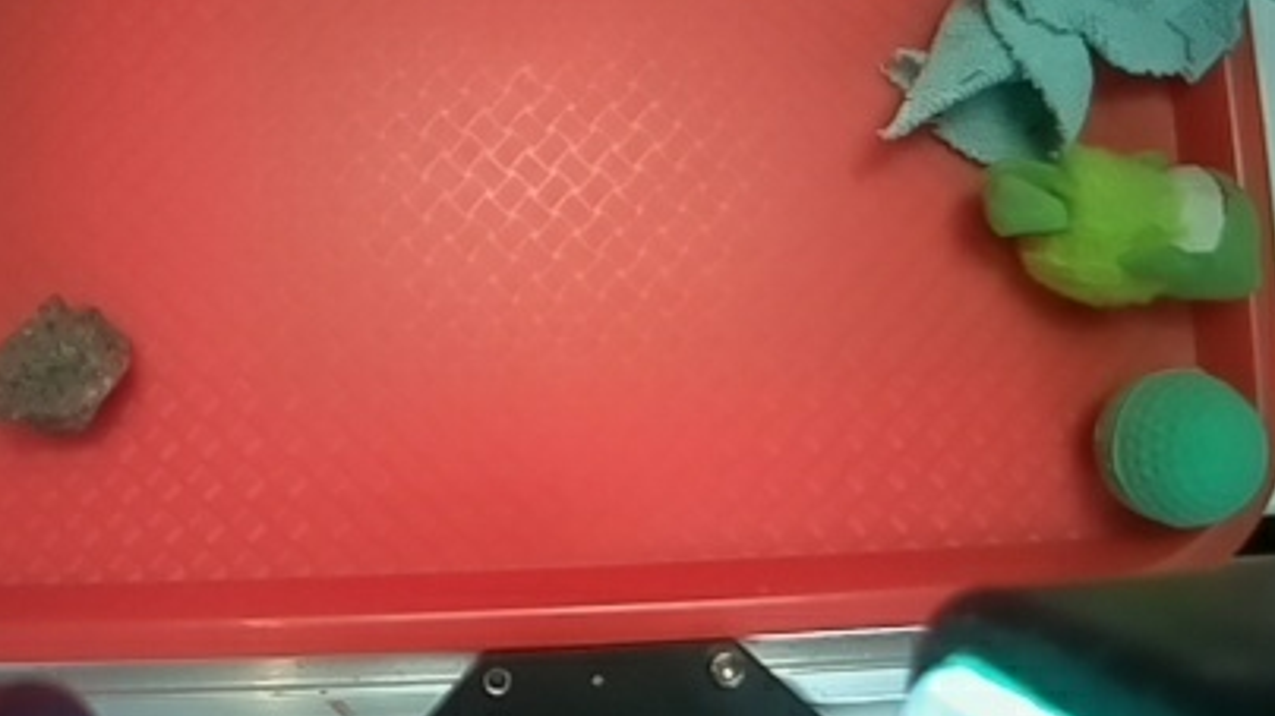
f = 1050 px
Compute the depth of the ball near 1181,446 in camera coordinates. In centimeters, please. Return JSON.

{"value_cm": 25.4}

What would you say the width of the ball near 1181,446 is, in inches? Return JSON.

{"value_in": 1.6}

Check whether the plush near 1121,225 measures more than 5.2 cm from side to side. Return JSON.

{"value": false}

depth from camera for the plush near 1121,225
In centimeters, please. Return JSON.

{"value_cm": 25.7}

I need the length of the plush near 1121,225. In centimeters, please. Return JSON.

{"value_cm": 6.9}

